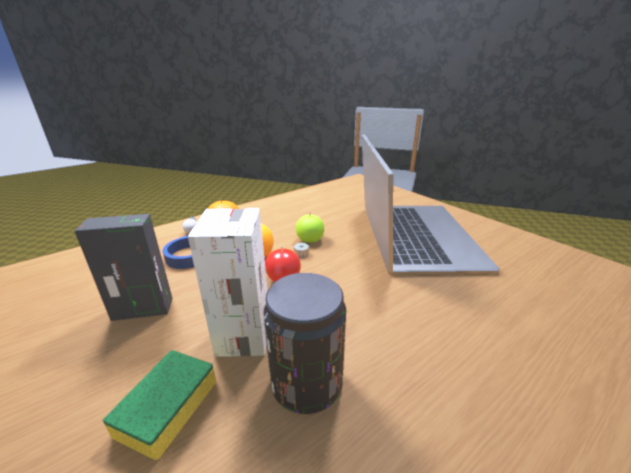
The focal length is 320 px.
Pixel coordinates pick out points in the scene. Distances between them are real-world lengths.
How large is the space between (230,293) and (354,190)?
2.241ft

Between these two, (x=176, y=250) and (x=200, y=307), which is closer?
(x=200, y=307)

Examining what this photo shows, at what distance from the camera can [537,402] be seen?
379mm

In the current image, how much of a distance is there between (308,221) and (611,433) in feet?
1.74

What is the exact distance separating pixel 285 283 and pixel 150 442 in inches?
7.77

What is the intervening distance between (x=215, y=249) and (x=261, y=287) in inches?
3.51

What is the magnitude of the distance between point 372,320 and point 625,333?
0.36 meters

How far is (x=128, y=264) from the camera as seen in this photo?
462 mm

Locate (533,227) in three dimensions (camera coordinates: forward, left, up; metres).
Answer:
(2.454, -1.646, 0.066)

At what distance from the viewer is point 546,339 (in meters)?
0.47

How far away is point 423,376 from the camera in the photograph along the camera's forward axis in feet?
1.35

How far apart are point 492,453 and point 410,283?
0.943ft

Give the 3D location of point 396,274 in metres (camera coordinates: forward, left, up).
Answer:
(0.601, -0.150, -0.070)

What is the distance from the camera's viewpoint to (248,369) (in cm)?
42.2

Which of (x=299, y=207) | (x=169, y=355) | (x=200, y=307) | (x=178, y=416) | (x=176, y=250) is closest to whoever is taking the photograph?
(x=178, y=416)

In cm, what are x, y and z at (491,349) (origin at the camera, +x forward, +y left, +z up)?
(45.0, -24.3, -15.6)

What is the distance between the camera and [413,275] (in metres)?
0.60

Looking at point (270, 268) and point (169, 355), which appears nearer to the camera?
point (169, 355)

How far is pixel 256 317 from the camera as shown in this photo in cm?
40.8

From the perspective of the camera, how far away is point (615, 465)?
32.1 centimetres

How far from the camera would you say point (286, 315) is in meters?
0.31

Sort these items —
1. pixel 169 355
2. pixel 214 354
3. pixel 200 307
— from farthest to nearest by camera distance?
pixel 200 307, pixel 214 354, pixel 169 355

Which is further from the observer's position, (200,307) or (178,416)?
(200,307)
